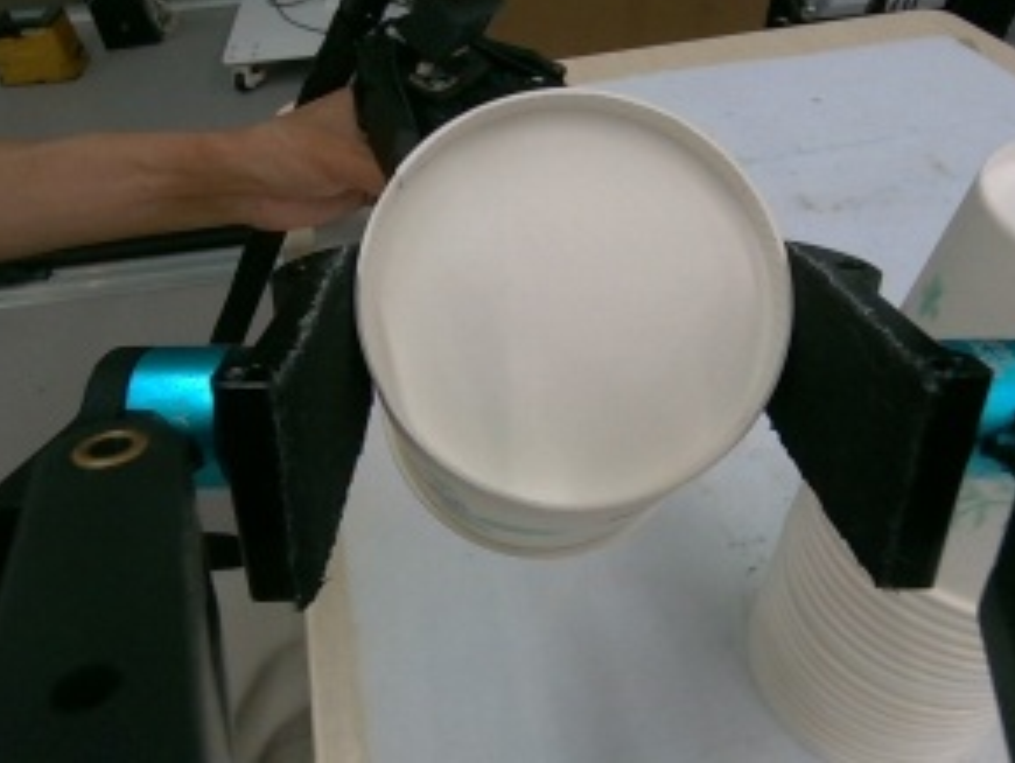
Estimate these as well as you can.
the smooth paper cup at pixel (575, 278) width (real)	5.6 cm
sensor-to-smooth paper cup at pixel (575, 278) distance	9.8 cm
